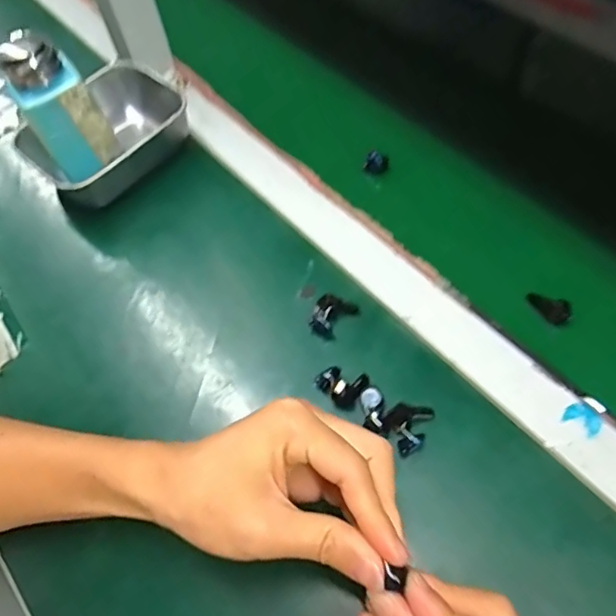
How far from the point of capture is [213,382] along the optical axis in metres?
0.388

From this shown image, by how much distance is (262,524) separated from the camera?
25.3cm

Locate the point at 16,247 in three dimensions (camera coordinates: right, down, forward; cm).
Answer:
(-24.7, -5.2, 46.4)

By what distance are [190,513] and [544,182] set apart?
0.588 metres

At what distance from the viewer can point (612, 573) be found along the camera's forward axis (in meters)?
0.305

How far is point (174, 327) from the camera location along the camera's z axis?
41.6 centimetres

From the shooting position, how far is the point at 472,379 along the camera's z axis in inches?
14.66

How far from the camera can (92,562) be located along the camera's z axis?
34.4 centimetres

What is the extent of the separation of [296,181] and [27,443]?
0.289 meters

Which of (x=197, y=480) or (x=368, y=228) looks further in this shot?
(x=368, y=228)

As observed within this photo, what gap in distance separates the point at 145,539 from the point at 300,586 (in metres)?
0.102

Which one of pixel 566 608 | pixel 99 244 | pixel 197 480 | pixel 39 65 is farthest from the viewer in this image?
pixel 99 244

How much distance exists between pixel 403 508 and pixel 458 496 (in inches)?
1.37

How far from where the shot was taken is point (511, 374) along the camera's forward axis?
36.9 cm

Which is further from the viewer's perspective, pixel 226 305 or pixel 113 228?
pixel 113 228

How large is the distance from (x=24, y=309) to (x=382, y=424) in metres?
0.293

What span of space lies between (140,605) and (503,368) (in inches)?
10.99

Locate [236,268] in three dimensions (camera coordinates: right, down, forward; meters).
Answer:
(-0.057, -0.032, 0.436)

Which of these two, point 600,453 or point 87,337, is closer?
point 600,453

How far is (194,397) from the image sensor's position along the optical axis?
15.10 inches

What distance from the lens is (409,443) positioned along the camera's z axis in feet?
1.117

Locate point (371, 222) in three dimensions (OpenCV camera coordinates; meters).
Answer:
(0.052, -0.069, 0.446)

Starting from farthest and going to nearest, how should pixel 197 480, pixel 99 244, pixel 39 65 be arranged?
pixel 99 244, pixel 39 65, pixel 197 480
